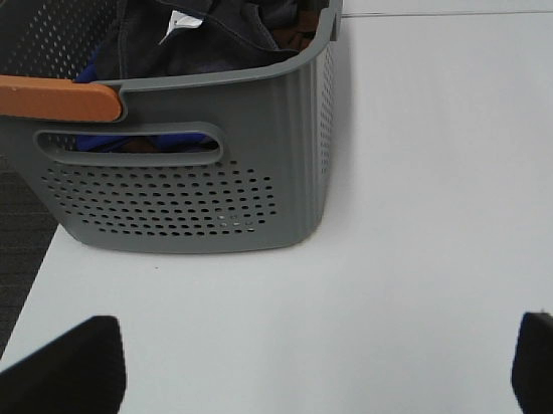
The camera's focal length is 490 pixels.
Prompt: What is the Euclidean distance from the gripper fingertips to the grey basket located at (201, 201)?
Response: about 0.269 m

Prompt: For alignment with the dark towel located at (226, 39), would you move the gripper left or right?
Response: left

Prompt: How far is the dark towel located at (226, 39) from the tool's pointing line, up or down, in the wrist camera image?
Response: up: 0.065 m

Prompt: How far forward of the tool tip is the dark towel located at (226, 39), along the tool axis?
Response: about 0.358 m

